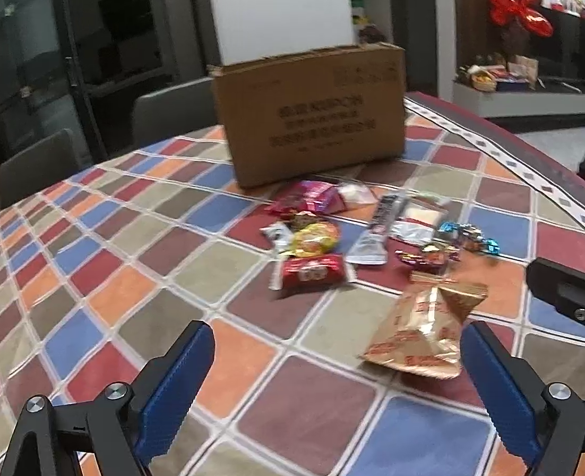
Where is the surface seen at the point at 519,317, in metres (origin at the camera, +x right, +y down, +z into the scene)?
(0.166, 0.061, 0.194)

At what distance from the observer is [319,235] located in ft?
0.951

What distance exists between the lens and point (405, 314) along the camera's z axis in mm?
193

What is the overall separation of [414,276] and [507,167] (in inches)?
10.38

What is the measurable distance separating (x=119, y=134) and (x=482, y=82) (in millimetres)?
3435

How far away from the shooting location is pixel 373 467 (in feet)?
0.474

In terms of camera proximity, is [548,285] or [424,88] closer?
[548,285]

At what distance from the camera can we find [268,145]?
378mm

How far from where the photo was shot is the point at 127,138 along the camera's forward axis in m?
3.109

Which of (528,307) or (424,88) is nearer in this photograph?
(528,307)

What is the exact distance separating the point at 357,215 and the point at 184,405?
0.899 feet

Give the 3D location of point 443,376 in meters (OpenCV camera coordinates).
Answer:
(0.080, 0.077, 0.153)

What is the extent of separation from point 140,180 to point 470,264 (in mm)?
527

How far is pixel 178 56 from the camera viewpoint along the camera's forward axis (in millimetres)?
1375

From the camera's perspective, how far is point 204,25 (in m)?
1.139

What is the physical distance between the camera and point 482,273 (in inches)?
9.28

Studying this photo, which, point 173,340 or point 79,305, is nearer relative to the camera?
point 173,340
